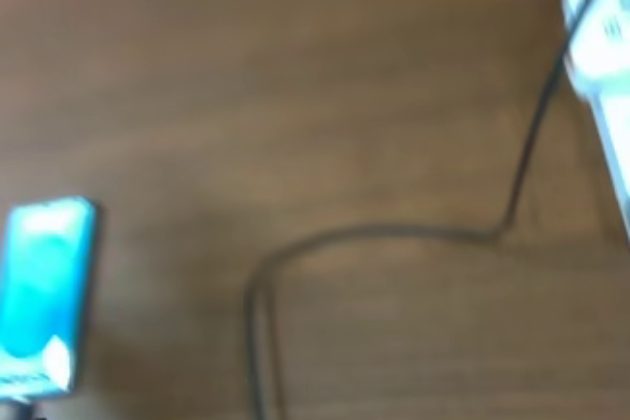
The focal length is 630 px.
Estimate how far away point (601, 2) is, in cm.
37.9
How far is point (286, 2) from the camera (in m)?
0.52
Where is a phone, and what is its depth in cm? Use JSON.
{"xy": [29, 351], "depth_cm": 41.9}
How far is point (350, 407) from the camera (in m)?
0.37
